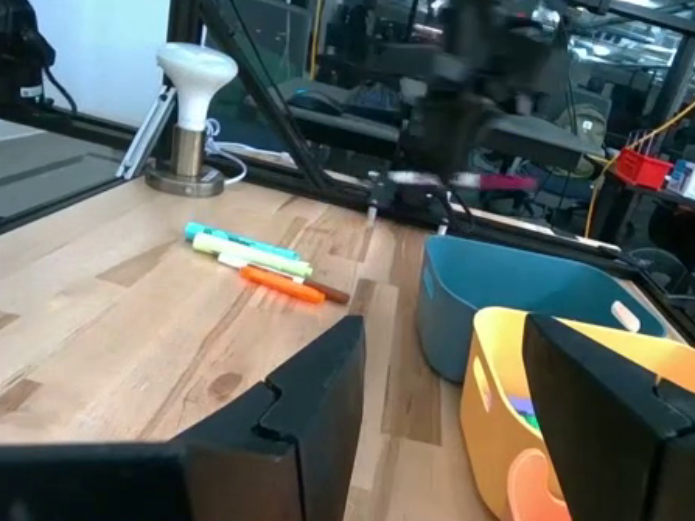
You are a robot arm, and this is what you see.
Does the teal bin at (481, 276) lie closer than 30 centimeters to the tips of the claw? Format: JSON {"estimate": false}
Which way in the onboard image, up or down, gets the tool pointing at the adjoining yellow bin at (498, 434)? Format: JSON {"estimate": "down"}
The gripper needs to line up with the adjoining yellow bin at (498, 434); what side-to-side move does that take in cm? Format: JSON Positive means left. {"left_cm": -4.7}
If we only count the gripper's forward direction, how far is the adjoining yellow bin at (498, 434) from the fingertips in cm? Format: JSON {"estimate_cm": 13.3}
How much reach is still needed along the approach axis to get level with the orange marker at (274, 280) in cm? Format: JSON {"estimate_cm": 34.0}
Does the end effector need a leftward or rightward shift to align with the orange marker at (274, 280)? Format: JSON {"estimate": "left"}
